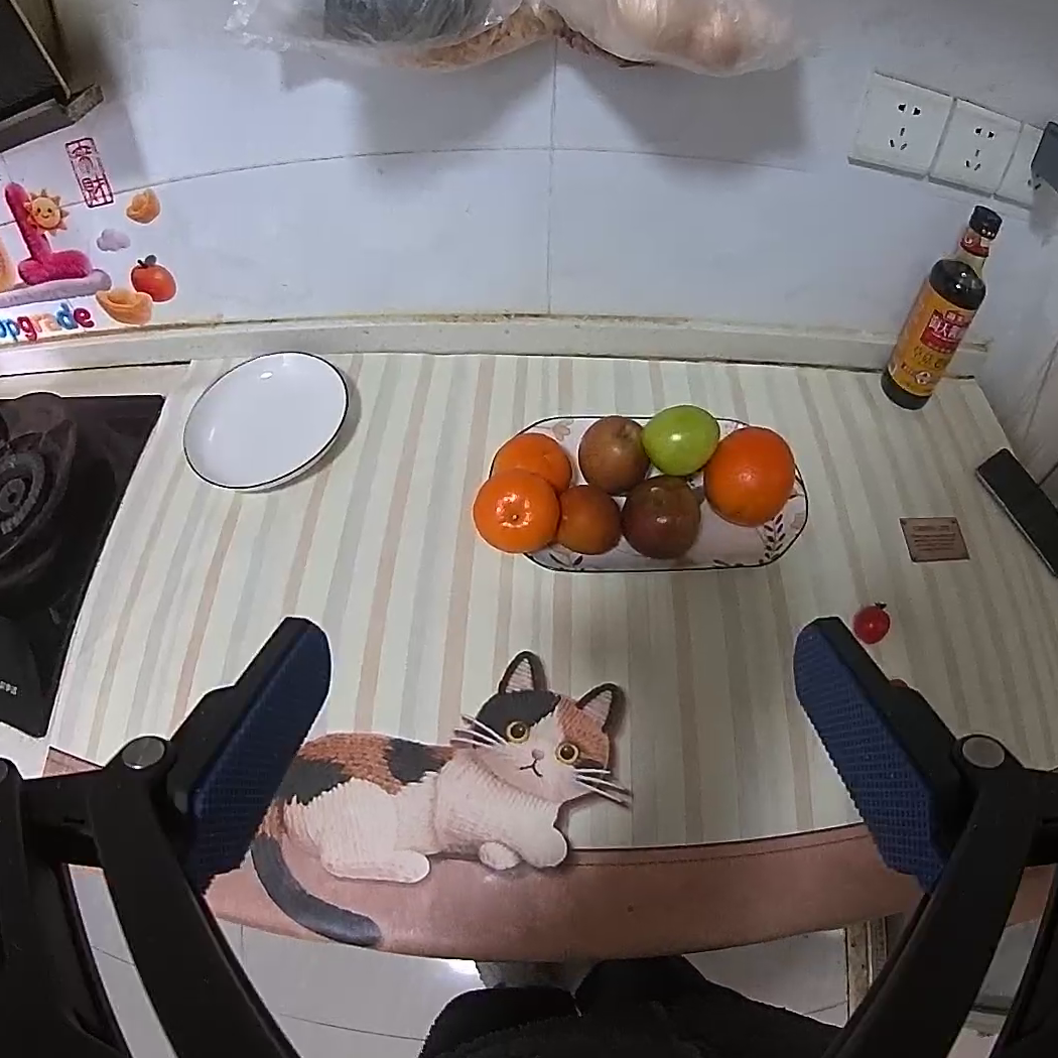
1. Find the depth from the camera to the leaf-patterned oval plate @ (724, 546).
50.0cm
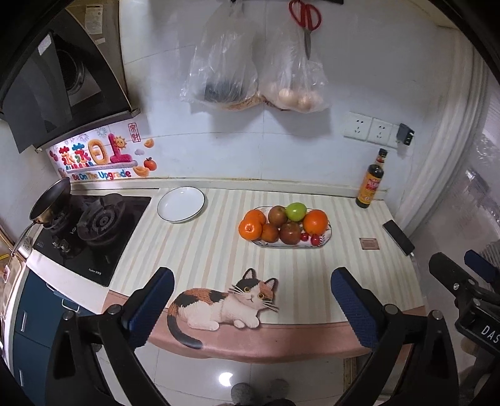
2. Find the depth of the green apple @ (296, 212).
52.8cm
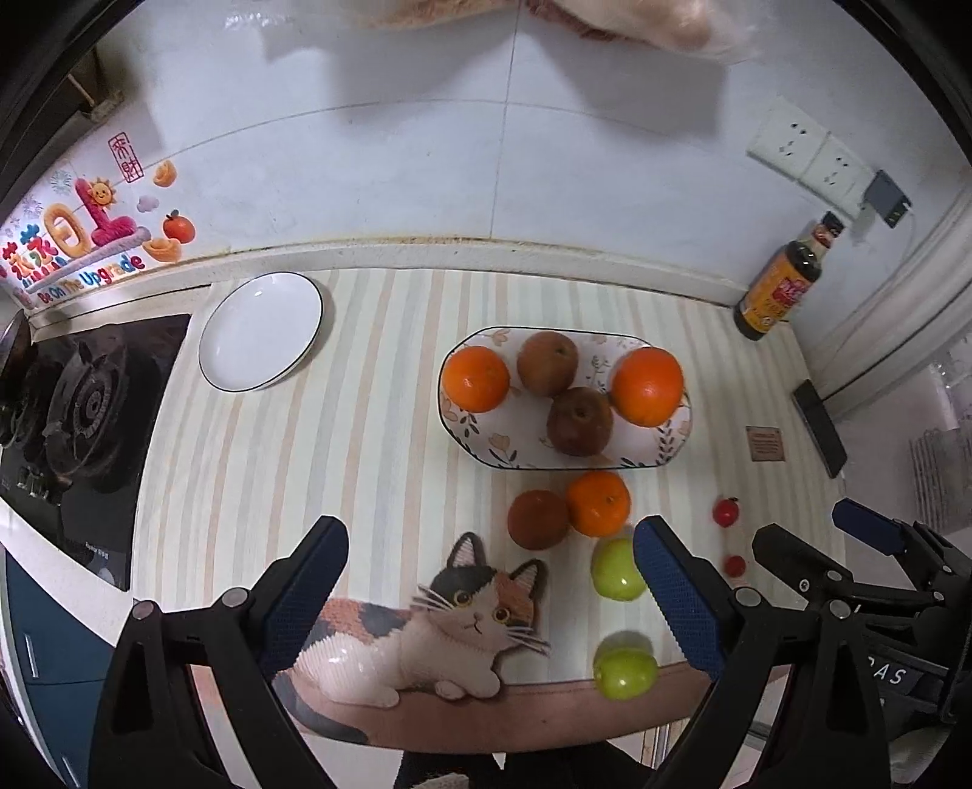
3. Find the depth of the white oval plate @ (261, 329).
39.5cm
